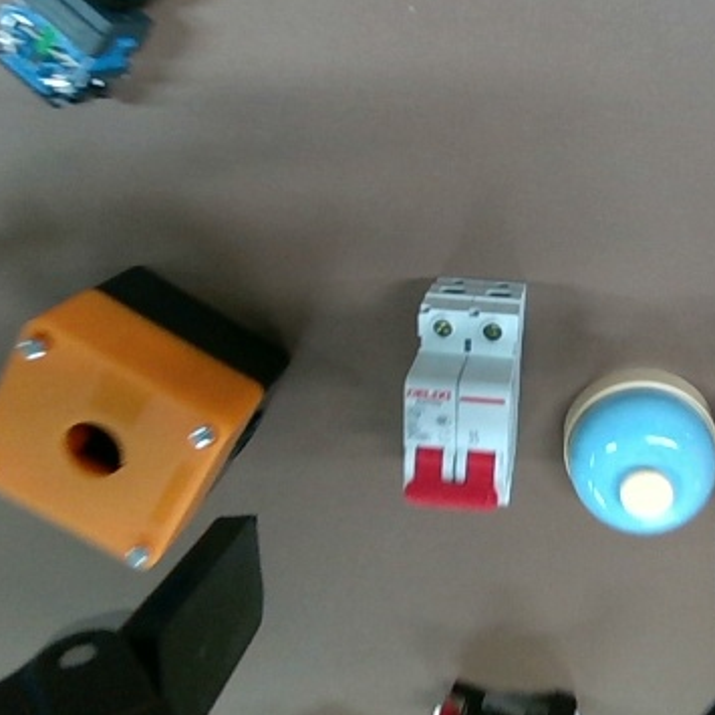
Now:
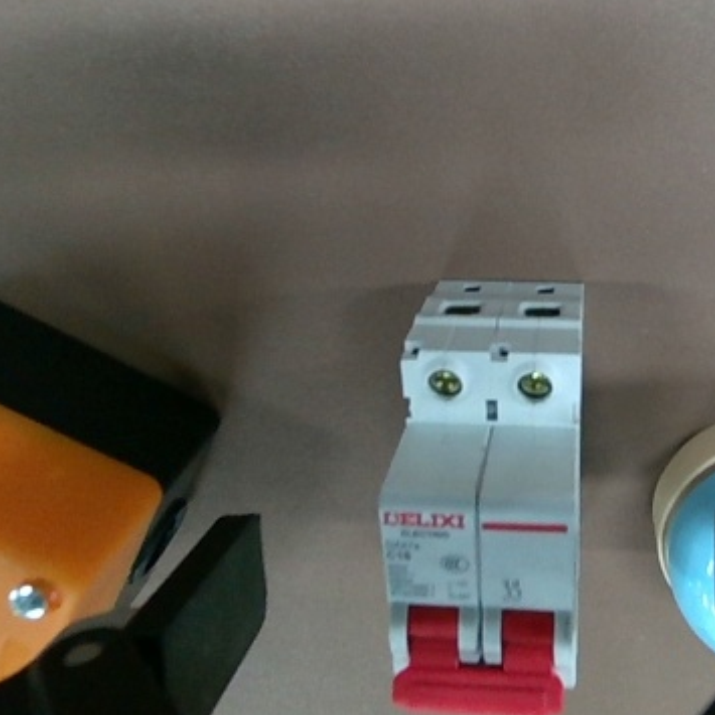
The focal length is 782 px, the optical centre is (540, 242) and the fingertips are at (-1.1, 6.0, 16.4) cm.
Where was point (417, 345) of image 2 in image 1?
[428, 306]
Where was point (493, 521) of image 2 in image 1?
[465, 396]
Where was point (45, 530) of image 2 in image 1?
[209, 400]
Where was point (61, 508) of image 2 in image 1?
[215, 391]
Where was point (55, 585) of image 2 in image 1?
[218, 428]
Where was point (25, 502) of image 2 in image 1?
[197, 385]
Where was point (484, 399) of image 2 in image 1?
[463, 339]
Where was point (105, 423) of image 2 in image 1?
[229, 351]
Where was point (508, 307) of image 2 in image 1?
[480, 291]
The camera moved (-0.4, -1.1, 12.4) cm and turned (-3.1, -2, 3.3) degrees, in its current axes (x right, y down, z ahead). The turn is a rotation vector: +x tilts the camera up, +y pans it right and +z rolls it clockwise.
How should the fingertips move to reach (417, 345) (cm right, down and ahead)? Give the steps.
Same point in image 1: (428, 306)
Lens distortion: small
Without the rotation = (428, 306) rotated by (3.1, 2, -3.3) degrees = (459, 269)
Parallax in y = 269 - 345 = -76 px
Pixels from centre = 269 - 242 = 27 px
Depth = (focal length * move down - pixels from centre * move ahead) / parallax = (782 * (-1.1) - 27 * 12.4) / (-76) = (-860.2 - 334.8) / (-76) = -1195 / (-76) = 15.7 cm
Right of the camera = (x - centre x) * depth / focal length = (417 - 540) * 15.7 / 782 = -2.5 cm
Down from the camera = (y - centre y) * depth / focal length = (345 - 242) * 15.7 / 782 = 2.1 cm
Offset = (right, down, depth) - fingertips = (-2.5, 2.1, 15.7) - (-1.1, 6.0, 16.4) = (-1.4, -3.9, -0.7) cm
Between the fingers? no
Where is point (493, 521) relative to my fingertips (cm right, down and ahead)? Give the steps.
Same point in image 1: (465, 396)
Lens distortion: small
Without the rotation = (465, 396) rotated by (3.1, 2, -3.3) degrees = (501, 355)
Parallax in y = 355 - 521 = -166 px
Pixels from centre = 355 - 242 = 113 px
Depth = (focal length * move down - pixels from centre * move ahead) / parallax = (782 * (-1.1) - 113 * 12.4) / (-166) = (-860.2 - 1401.2) / (-166) = -2261.4 / (-166) = 13.6 cm
Right of the camera = (x - centre x) * depth / focal length = (493 - 540) * 13.6 / 782 = -0.8 cm
Down from the camera = (y - centre y) * depth / focal length = (521 - 242) * 13.6 / 782 = 4.9 cm
Offset = (right, down, depth) - fingertips = (-0.8, 4.9, 13.6) - (-1.1, 6.0, 16.4) = (0.3, -1.1, -2.8) cm
Between the fingers? maybe
